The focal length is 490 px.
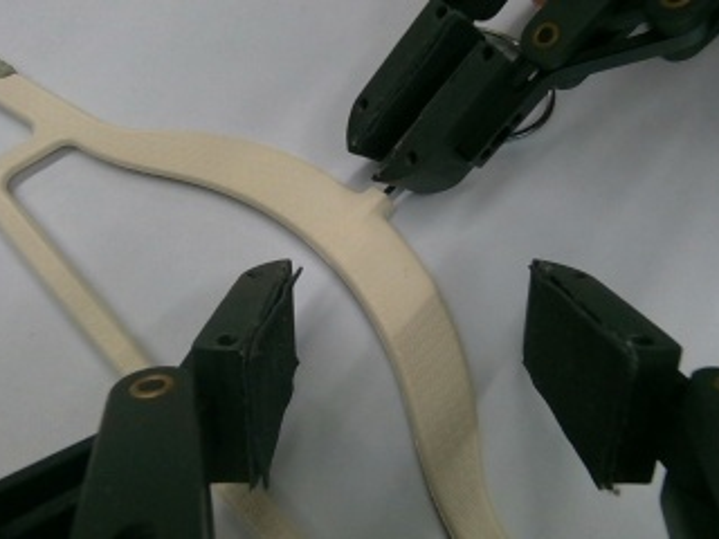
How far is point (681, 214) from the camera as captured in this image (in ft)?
0.450

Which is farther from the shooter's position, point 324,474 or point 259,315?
point 324,474

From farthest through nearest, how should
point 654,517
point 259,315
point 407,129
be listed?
point 407,129
point 654,517
point 259,315

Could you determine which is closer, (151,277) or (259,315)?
(259,315)

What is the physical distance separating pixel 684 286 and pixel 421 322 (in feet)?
0.237

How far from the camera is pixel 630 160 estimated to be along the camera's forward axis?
0.472ft

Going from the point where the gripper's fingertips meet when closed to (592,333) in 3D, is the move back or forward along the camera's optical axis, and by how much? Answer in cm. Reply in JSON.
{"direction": "back", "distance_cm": 4.2}

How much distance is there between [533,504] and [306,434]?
51 millimetres

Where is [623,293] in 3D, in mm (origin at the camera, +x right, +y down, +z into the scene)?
(68, 6, 126)

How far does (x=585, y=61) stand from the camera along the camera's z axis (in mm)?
99

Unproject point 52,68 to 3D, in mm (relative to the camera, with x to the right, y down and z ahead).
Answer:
(-92, -60, 145)

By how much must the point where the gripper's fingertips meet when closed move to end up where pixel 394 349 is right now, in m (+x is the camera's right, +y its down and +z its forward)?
(-0.002, 0.011, 0.001)

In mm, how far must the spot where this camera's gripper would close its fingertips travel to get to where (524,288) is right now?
35

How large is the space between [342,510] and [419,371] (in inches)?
1.34

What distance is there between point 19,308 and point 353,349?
3.16 inches

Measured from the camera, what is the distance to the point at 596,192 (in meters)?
0.139

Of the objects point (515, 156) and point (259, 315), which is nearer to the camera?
point (259, 315)

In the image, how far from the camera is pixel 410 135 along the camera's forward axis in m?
0.117

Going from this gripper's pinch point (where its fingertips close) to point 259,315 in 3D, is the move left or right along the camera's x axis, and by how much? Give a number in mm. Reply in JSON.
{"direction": "left", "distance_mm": 25}

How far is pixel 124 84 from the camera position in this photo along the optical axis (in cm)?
14.4

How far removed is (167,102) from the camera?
0.143 meters

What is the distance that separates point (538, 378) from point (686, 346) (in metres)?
0.059

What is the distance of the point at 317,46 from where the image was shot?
155 millimetres

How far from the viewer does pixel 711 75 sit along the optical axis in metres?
0.160

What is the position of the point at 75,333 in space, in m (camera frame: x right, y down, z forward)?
(-0.066, 0.015, 0.113)

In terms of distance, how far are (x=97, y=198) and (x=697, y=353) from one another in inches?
6.26

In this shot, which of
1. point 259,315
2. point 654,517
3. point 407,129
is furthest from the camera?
point 407,129
